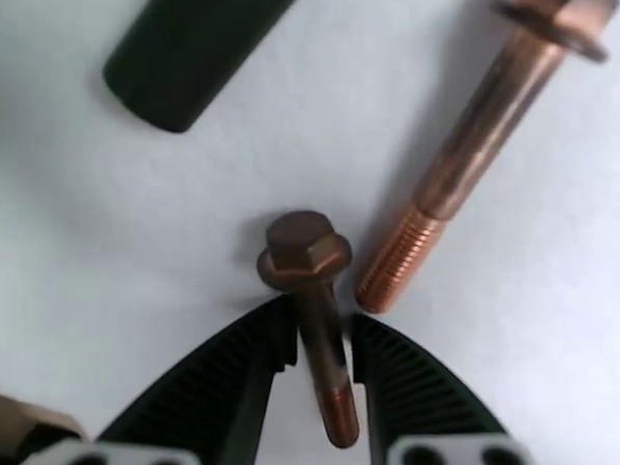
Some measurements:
### i need the depth for the surface at (594, 422)
1. 203 millimeters
2. 83 millimeters
3. 130 millimeters
3

### Depth reading at the surface at (139, 381)?
1. 37 millimeters
2. 57 millimeters
3. 141 millimeters
4. 90 millimeters
3

### Estimate depth: the surface at (42, 125).
1. 104 millimeters
2. 48 millimeters
3. 22 millimeters
1

### What's the range from the camera to the surface at (107, 174)?
1. 28 millimeters
2. 55 millimeters
3. 109 millimeters
3

### Not the pixel distance, the real one: how far is the surface at (42, 125) from the surface at (139, 381)?
1. 18 millimeters
2. 37 millimeters
3. 78 millimeters
4. 162 millimeters
3

### The surface at (517, 409) is how far from the camera?
1. 91 millimeters
2. 131 millimeters
2

### I need to know if the surface at (42, 63) is closer than 40 millimeters to the camera.
1. Yes
2. No
2

